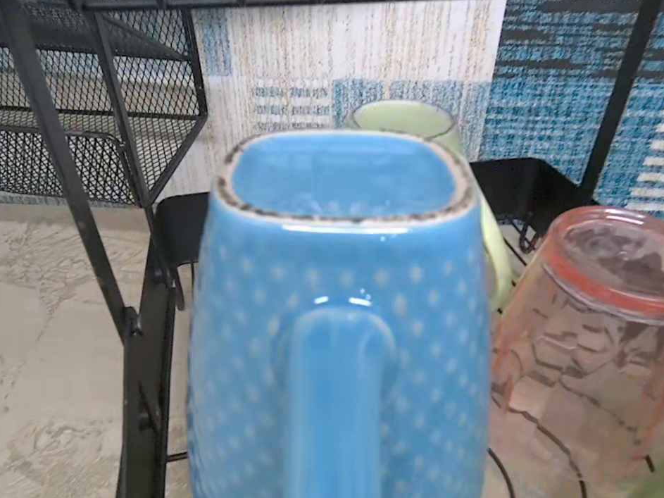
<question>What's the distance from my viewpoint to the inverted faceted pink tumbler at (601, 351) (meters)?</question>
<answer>That's 0.172 m.</answer>
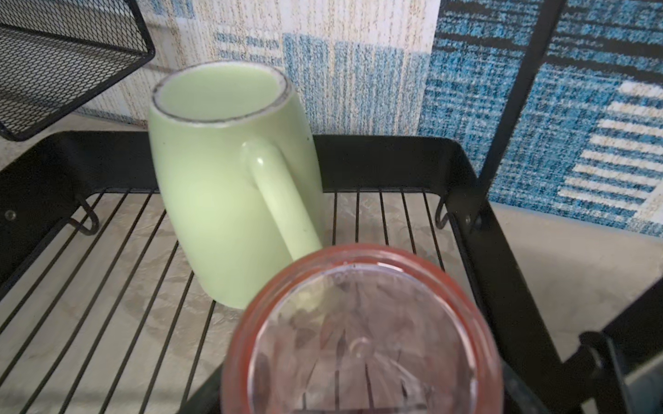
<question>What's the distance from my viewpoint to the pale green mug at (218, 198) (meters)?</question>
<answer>That's 0.135 m.</answer>
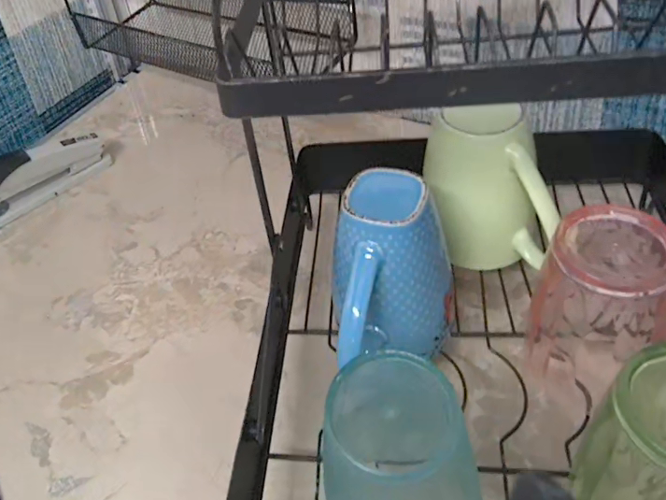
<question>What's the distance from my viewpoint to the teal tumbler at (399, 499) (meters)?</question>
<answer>That's 0.283 m.</answer>
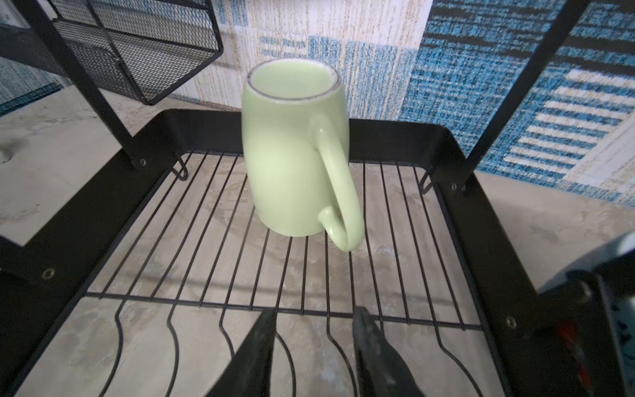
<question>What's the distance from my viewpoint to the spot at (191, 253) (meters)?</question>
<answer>That's 0.199 m.</answer>
